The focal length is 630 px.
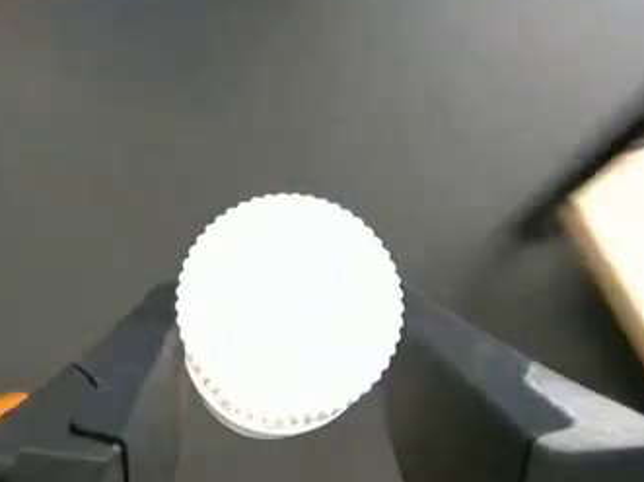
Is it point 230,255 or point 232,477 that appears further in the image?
point 232,477

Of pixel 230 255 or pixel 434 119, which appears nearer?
pixel 230 255

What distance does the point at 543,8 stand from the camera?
294mm

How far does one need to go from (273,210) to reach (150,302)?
0.080ft

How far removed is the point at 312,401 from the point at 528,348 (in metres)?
0.176

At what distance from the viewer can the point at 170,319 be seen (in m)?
0.089

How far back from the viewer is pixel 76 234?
0.790ft

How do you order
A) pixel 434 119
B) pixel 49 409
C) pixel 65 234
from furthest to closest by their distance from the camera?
pixel 434 119
pixel 65 234
pixel 49 409

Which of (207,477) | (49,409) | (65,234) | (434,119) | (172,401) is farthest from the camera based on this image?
(434,119)

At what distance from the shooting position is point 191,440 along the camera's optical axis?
0.729 ft

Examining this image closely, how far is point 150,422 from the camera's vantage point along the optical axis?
7.3 cm

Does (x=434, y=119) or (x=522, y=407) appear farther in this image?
(x=434, y=119)

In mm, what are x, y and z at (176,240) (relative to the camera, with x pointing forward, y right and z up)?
(244, -58, 0)

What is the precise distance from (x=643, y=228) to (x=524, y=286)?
51 millimetres

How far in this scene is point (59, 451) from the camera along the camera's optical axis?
55 mm

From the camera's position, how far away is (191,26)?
0.275 meters

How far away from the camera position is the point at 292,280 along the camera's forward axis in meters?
0.089

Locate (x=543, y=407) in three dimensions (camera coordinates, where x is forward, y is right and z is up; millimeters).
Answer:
(68, 22, -17)

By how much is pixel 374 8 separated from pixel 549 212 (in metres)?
0.121

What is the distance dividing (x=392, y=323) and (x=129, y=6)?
0.790 ft

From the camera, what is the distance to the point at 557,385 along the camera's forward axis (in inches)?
2.91

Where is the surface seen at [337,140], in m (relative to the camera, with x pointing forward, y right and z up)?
(0.264, 0.006, 0.042)

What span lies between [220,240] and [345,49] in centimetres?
20.8
